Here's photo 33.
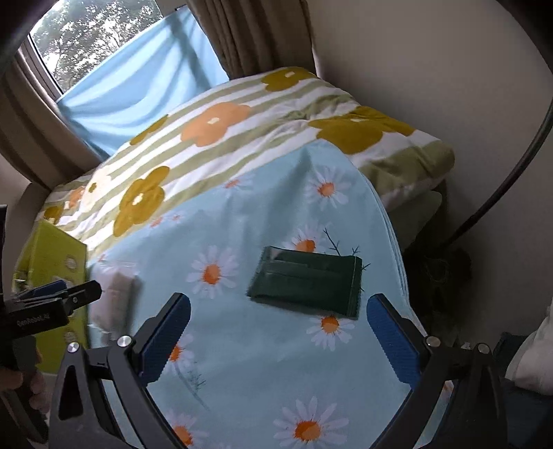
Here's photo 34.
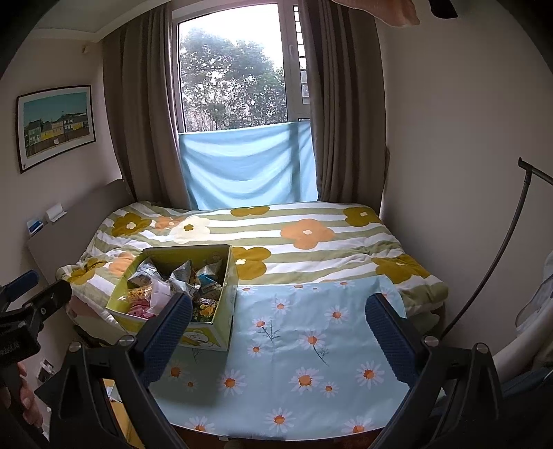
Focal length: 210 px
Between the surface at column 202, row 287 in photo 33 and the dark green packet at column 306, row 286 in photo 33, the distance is eleven centimetres.
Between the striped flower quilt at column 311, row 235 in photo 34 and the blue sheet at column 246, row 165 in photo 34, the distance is eighty-four centimetres.
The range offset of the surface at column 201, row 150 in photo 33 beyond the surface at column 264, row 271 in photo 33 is forty-five centimetres.
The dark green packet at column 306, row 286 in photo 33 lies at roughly eighteen centimetres from the camera.
